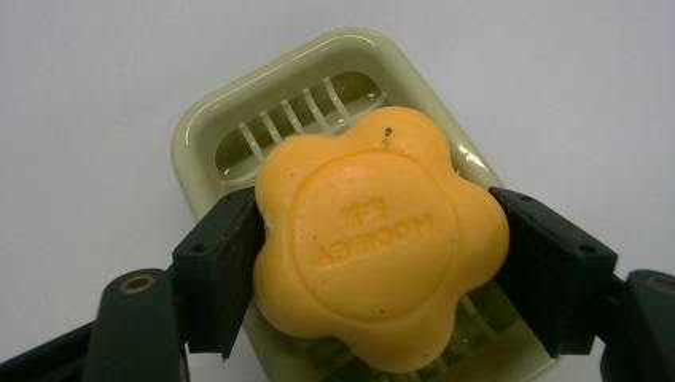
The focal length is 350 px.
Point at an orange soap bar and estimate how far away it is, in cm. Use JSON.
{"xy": [379, 255], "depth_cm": 6.6}
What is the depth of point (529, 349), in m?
0.087
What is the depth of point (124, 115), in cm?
15.2
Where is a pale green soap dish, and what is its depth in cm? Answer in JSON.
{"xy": [238, 120], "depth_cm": 12.0}
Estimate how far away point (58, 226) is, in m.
0.140
